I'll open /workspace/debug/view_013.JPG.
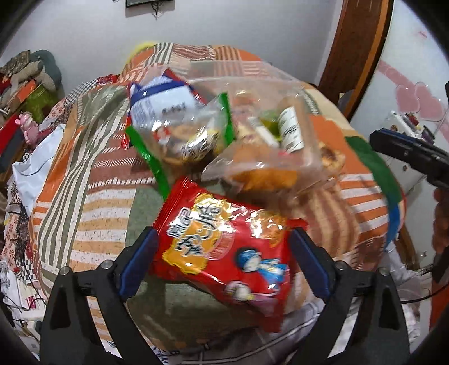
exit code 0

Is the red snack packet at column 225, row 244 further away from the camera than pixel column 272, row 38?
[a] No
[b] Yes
a
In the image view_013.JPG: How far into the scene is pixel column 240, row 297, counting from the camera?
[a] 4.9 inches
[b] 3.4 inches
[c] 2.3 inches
b
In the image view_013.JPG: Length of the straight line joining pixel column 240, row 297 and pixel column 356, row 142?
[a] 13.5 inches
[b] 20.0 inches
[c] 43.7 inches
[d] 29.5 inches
a
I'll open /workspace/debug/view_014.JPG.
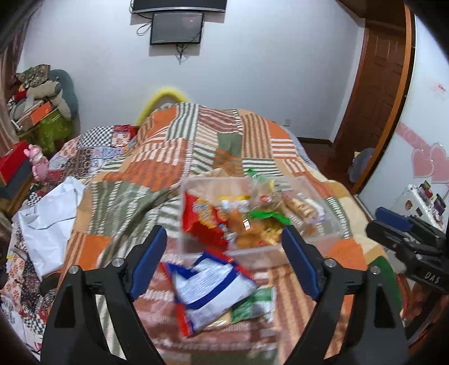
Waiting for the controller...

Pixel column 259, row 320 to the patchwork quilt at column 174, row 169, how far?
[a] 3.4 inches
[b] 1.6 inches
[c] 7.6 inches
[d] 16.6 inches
d
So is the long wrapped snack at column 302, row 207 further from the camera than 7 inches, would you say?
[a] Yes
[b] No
a
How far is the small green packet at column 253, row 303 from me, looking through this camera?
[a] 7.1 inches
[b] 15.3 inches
a
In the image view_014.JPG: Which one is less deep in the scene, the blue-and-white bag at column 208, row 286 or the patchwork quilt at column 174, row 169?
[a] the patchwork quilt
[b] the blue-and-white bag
b
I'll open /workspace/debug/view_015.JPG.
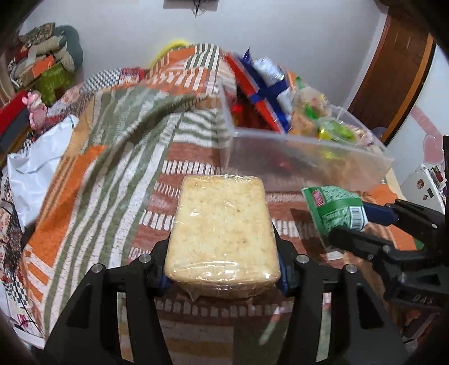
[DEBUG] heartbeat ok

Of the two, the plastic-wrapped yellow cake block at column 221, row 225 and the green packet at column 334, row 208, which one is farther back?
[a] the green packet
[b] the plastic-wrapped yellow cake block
a
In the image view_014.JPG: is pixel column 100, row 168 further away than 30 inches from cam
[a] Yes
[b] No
b
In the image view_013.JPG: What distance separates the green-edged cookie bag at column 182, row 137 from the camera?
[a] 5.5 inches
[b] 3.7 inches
a
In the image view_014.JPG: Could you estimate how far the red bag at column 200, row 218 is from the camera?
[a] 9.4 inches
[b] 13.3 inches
a
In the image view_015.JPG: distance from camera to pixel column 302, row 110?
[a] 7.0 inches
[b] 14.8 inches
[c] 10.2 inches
a
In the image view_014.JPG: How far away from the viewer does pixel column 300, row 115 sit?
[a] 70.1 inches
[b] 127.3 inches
a
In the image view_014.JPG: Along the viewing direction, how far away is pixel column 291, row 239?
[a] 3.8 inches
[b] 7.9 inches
a
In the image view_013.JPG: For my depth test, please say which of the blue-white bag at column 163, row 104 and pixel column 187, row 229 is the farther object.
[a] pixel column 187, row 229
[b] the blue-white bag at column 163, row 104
b
